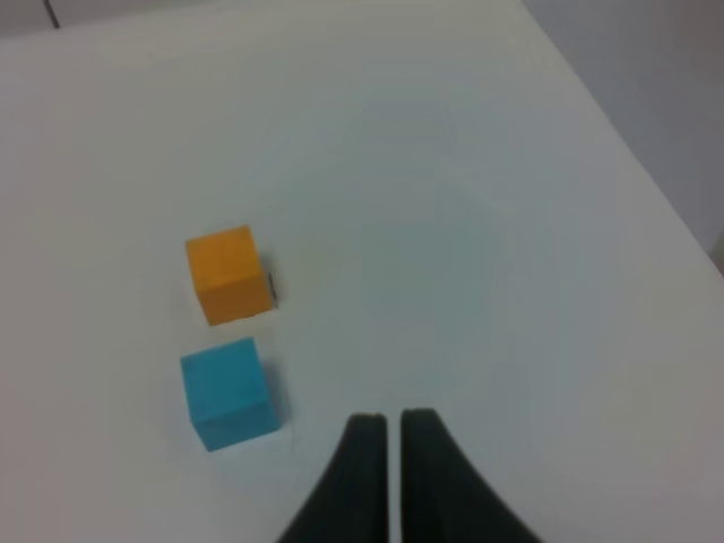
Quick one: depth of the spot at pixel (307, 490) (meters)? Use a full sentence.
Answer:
The range from the camera to the spot at pixel (307, 490) is 0.361 m.
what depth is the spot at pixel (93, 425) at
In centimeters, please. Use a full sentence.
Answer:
In this image, the depth of the spot at pixel (93, 425) is roughly 39.0 cm.
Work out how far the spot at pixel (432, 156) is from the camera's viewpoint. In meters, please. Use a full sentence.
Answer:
The spot at pixel (432, 156) has a depth from the camera of 0.514 m.
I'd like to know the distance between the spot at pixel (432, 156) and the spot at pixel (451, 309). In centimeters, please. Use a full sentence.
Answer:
As the crow flies, the spot at pixel (432, 156) to the spot at pixel (451, 309) is 14.1 cm.
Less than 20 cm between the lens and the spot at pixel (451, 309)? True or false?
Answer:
False.
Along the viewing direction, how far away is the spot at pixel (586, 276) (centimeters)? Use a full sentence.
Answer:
The spot at pixel (586, 276) appears at a camera distance of 43.8 cm.
